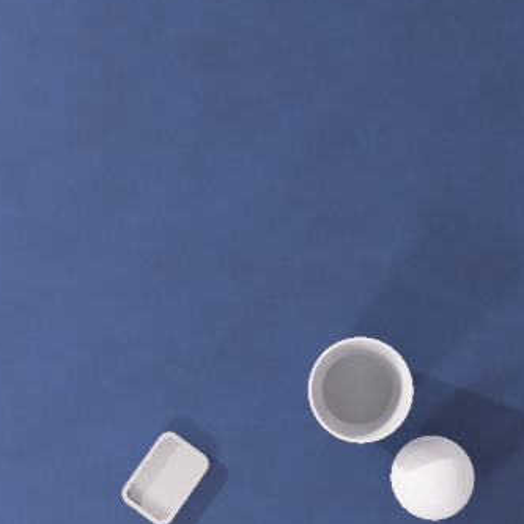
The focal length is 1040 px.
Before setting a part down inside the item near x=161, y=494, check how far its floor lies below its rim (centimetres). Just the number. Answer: 1
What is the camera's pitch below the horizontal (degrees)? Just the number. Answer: 82
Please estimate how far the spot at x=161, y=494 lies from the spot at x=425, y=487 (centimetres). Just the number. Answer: 23
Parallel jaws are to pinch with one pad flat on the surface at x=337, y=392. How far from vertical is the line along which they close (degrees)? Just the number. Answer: 0
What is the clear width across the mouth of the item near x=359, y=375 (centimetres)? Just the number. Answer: 8
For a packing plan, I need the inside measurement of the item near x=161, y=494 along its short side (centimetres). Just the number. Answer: 4
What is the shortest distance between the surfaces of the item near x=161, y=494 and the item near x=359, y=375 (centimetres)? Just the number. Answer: 11
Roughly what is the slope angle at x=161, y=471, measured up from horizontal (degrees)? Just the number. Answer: 0
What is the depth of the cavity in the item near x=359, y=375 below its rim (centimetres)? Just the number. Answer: 8
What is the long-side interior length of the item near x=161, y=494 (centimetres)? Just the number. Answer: 6
